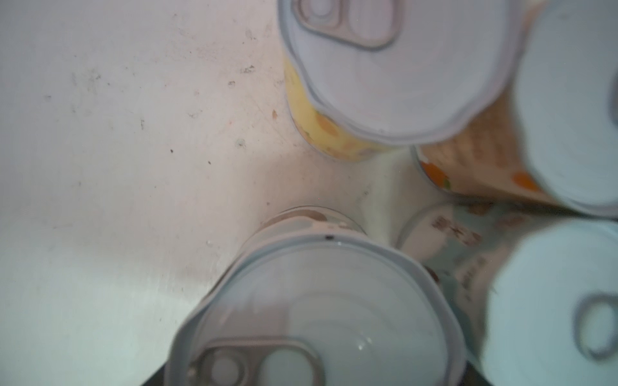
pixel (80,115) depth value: 11.7 cm.
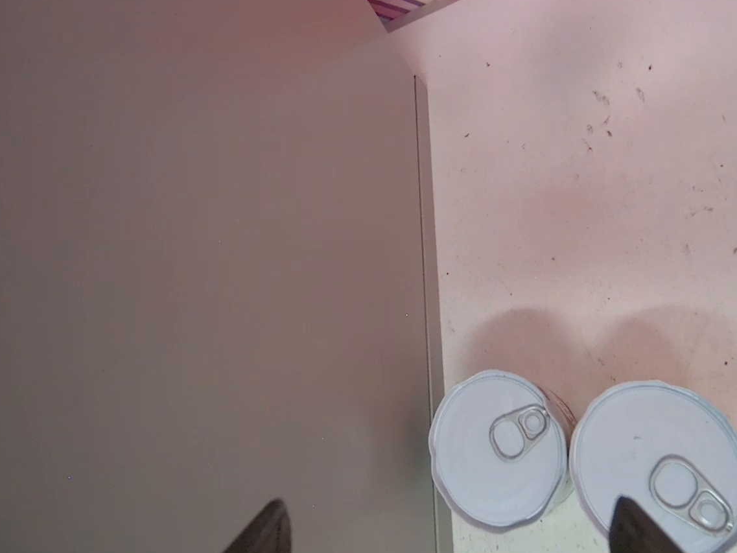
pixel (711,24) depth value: 27.2 cm.
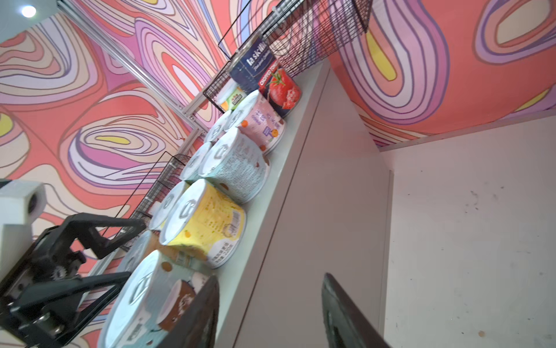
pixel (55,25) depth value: 66.8 cm.
